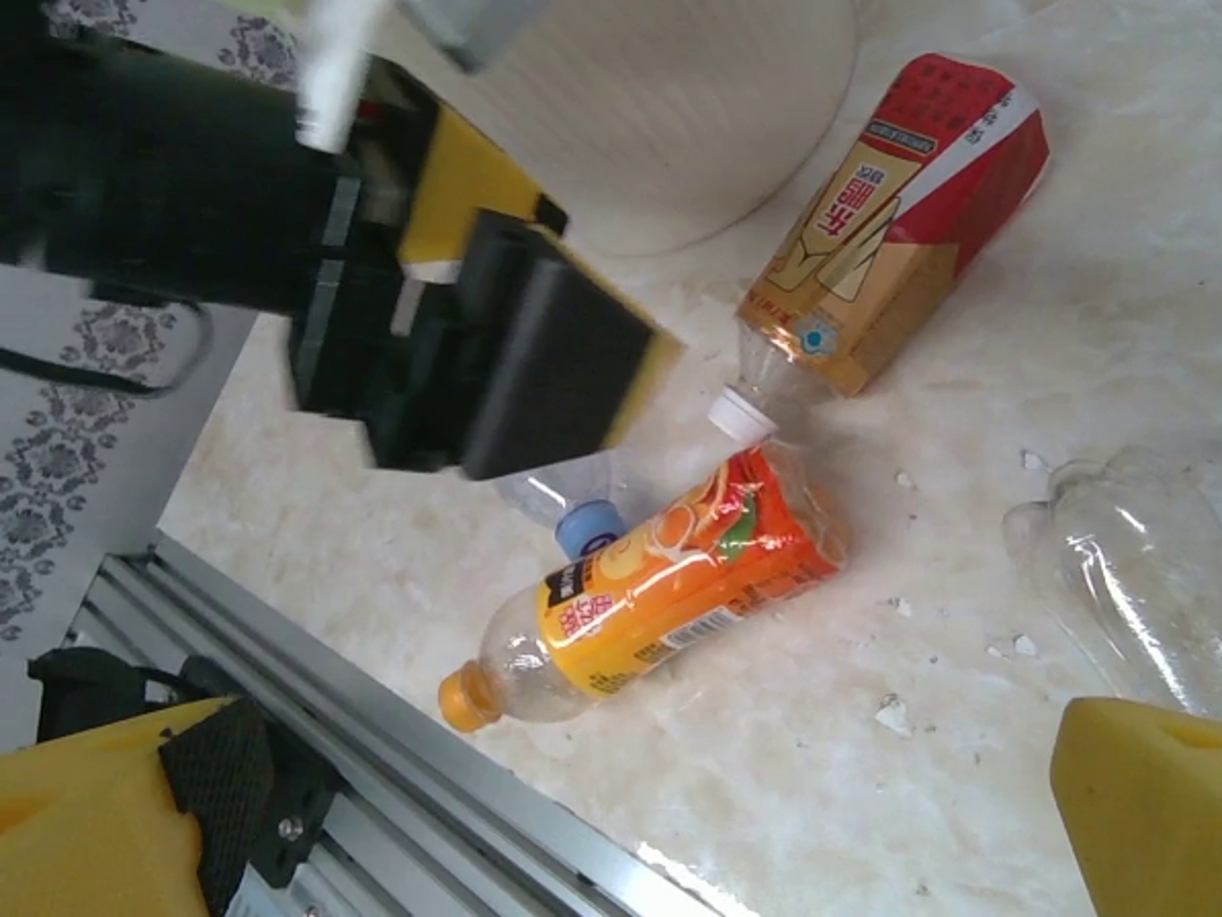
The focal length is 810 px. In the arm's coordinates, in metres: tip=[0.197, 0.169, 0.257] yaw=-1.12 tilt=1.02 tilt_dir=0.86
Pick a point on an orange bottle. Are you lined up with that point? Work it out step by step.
Orange bottle: at (748, 539)
Where the gripper would land if it went straight down: (1038, 787)
Offset right in the image ≈ -0.078 m
Offset up in the image ≈ 0.089 m
Image right, in the arm's axes = (cos(yaw), sin(yaw)) = (cos(-1.12), sin(-1.12)) = (0.436, -0.900)
Image up, in the arm's axes = (-sin(yaw), cos(yaw)) = (0.900, 0.436)
Move = offset right · image right + offset up · image up = -0.078 · (0.436, -0.900) + 0.089 · (0.900, 0.436) = (0.046, 0.109) m
New position = tip + move = (0.197, 0.169) + (0.046, 0.109) = (0.243, 0.278) m
Length of the move = √(0.046² + 0.109²) = 0.118 m
Lined up (within 0.02 m)? 0.118 ≥ 0.02, so no
